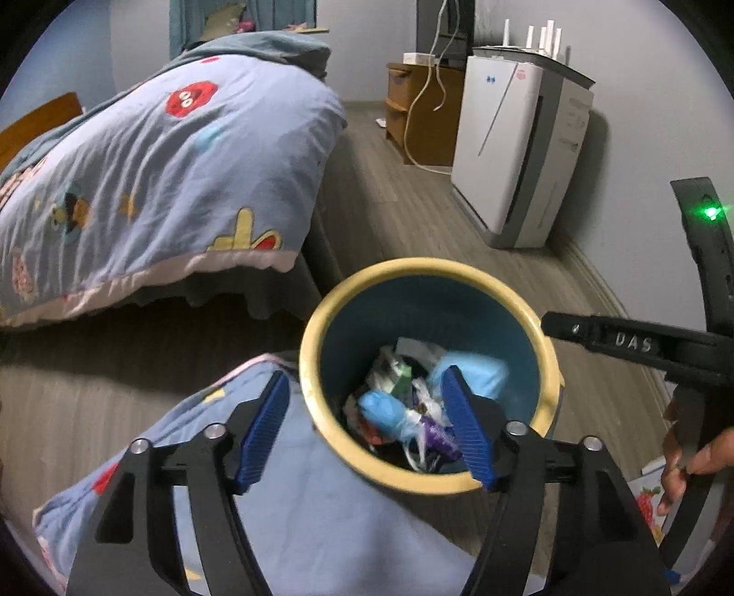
(1) Which object lies further away from the lens, the point at (398, 119) or the point at (443, 445)?
Solution: The point at (398, 119) lies farther out.
(2) Which object lies further away from the lens, the point at (448, 316) or the point at (517, 454)?
Solution: The point at (448, 316) lies farther out.
(3) Which object lies further away from the lens, the point at (290, 333) or the point at (579, 221)?
Solution: The point at (579, 221) lies farther out.
(4) If I'm looking through this camera, how far away is the point at (303, 181), in centimeters?
Solution: Approximately 24.6 centimetres.
(5) What's the length of the vector from the point at (303, 181) to the point at (398, 119), in centimeters?
Solution: The distance is about 122.0 centimetres.
(6) How far from the point at (290, 333) is the point at (448, 316), in centimeters?
Solution: Roughly 34.5 centimetres in a straight line.
